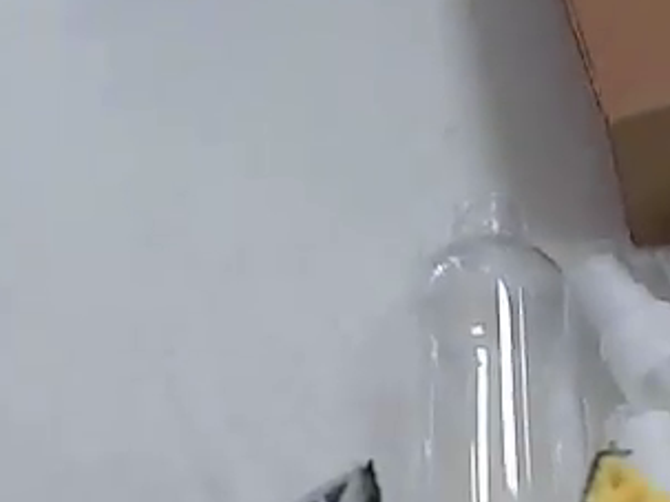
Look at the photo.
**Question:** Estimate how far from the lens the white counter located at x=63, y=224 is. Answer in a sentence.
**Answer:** The depth of the white counter located at x=63, y=224 is 0.391 meters.

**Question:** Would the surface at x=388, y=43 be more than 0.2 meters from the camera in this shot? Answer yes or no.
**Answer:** yes

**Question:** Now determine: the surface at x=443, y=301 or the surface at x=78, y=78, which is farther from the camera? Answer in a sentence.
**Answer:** Comparing the surface at x=443, y=301 with the surface at x=78, y=78, the object at greater depth is the surface at x=78, y=78.

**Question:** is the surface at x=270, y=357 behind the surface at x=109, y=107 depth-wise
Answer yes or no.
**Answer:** no

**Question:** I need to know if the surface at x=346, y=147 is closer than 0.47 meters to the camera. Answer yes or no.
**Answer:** yes

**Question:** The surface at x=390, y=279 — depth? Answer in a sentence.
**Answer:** Seen from the camera, the surface at x=390, y=279 lies at a depth of 0.313 meters.

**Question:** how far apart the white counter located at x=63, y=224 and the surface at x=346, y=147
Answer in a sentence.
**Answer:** Measured in 3D, the distance from the white counter located at x=63, y=224 to the surface at x=346, y=147 is 0.114 meters.

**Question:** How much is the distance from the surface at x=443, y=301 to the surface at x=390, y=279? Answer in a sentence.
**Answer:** The 3D distance between the surface at x=443, y=301 and the surface at x=390, y=279 comes to 0.022 meters.

